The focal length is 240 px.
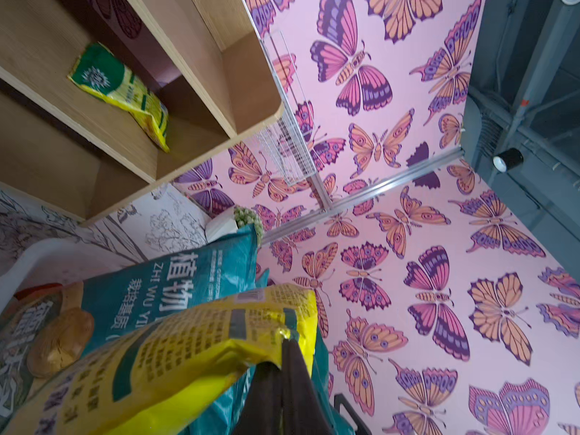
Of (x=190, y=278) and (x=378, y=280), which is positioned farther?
(x=378, y=280)

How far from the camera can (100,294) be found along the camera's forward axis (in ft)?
0.757

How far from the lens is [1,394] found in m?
0.188

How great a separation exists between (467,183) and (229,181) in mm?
853

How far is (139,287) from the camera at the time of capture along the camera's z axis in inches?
9.32

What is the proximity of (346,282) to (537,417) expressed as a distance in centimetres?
53.8

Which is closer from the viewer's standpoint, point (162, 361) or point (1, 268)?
point (162, 361)

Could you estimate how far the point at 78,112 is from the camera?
0.940 feet

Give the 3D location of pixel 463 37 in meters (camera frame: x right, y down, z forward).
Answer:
(0.460, -0.448, 0.657)

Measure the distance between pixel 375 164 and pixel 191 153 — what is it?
0.736 meters

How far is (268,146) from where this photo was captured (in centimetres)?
74.2

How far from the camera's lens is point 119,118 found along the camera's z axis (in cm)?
34.9

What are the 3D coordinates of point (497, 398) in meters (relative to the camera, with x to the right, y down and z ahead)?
(0.525, 0.431, 0.643)

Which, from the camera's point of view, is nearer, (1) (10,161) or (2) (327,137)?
(1) (10,161)

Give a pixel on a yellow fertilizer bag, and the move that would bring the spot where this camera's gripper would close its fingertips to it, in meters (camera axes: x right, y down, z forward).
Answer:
(172,361), offset (-0.035, -0.005, -0.017)

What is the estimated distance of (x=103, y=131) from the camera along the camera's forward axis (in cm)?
31.4

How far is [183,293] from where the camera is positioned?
9.22 inches

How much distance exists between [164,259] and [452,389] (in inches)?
31.99
